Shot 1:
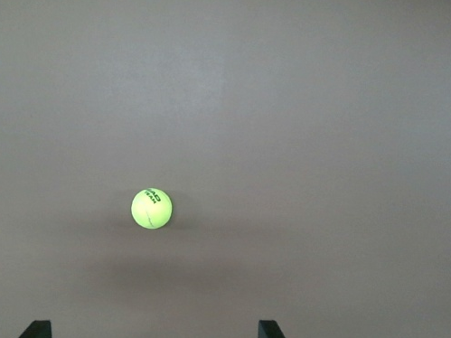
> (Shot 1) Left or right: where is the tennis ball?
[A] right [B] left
[B]
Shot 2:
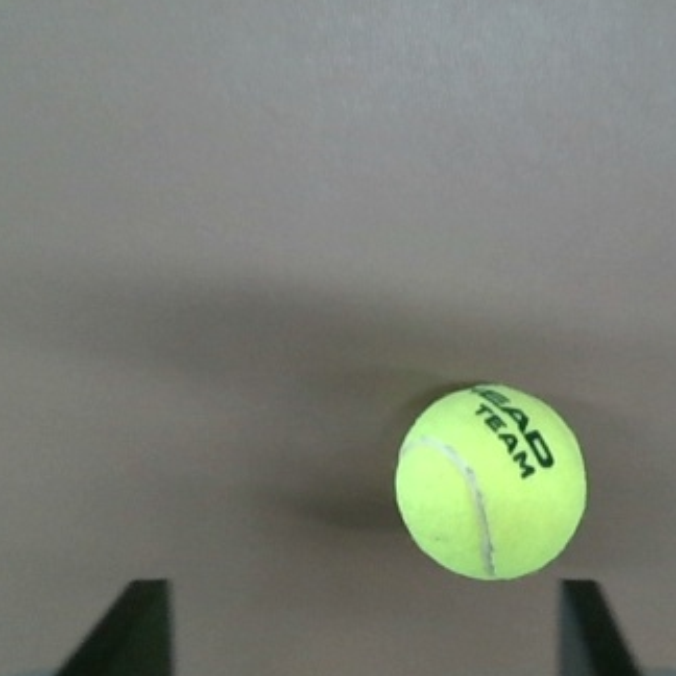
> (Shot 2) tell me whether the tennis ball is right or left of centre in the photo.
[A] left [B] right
[B]
